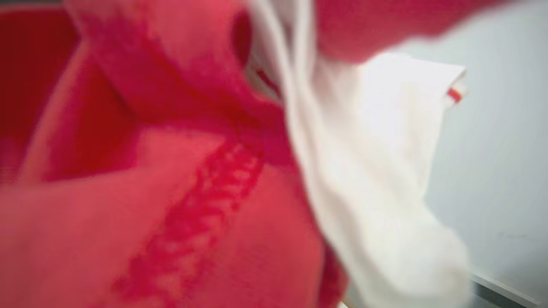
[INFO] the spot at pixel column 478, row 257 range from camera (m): 0.464
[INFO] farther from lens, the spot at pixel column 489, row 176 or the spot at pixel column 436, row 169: spot at pixel column 436, row 169
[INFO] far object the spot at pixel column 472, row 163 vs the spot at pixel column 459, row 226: spot at pixel column 459, row 226
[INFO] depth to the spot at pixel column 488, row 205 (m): 0.405
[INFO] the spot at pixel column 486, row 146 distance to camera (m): 0.366
